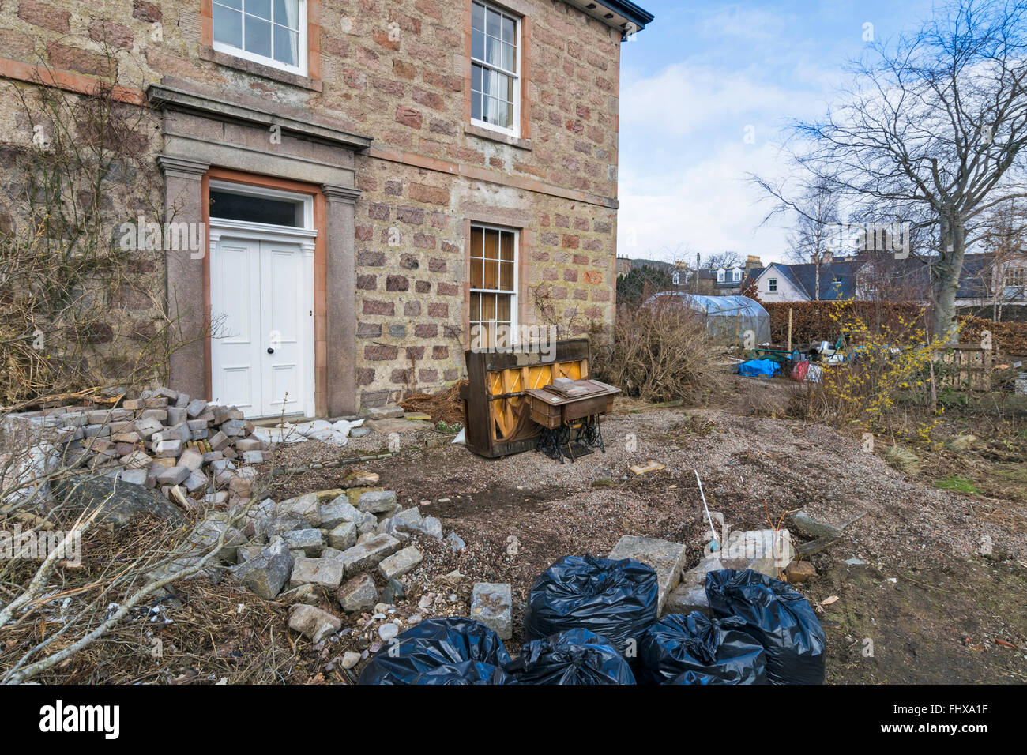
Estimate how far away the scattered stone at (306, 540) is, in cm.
387.5
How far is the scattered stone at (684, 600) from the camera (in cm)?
344.1
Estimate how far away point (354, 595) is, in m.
3.35
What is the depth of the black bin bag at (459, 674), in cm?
207.6
